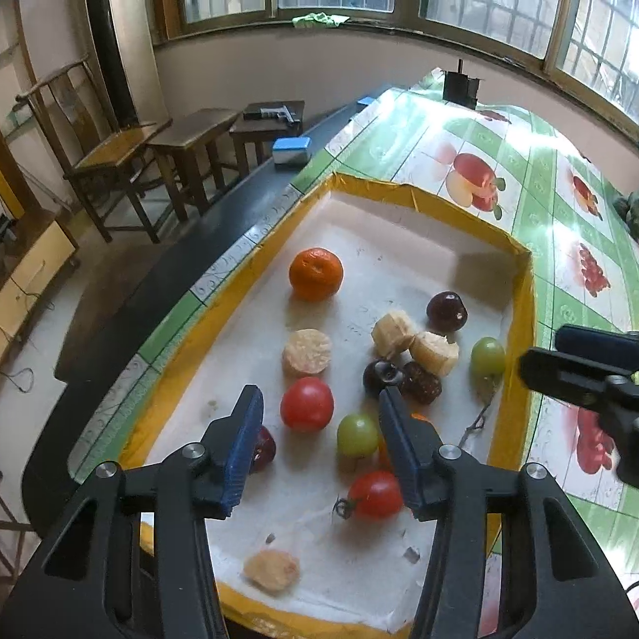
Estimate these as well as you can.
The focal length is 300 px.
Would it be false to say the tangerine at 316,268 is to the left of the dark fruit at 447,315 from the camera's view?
no
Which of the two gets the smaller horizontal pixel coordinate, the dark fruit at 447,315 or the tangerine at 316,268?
the tangerine
